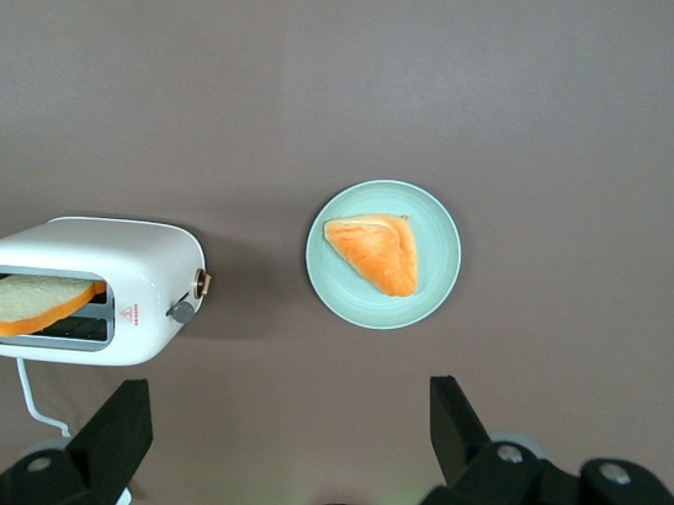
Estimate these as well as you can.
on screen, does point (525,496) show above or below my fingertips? Below.
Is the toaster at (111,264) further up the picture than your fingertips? Yes.
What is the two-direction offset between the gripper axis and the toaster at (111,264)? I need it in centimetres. Left: 21.1 cm, then down: 4.4 cm.
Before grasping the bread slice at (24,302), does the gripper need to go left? Yes.
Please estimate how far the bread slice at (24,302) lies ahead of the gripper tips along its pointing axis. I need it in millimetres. 292 mm.
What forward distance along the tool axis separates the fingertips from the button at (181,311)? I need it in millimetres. 345 mm.
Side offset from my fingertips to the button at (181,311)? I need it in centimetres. Left: 14.6 cm.
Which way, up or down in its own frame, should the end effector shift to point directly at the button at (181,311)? Down.
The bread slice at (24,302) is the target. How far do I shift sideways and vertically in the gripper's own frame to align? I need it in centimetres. Left: 28.2 cm, then down: 7.4 cm.
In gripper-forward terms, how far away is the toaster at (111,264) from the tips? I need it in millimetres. 328 mm.
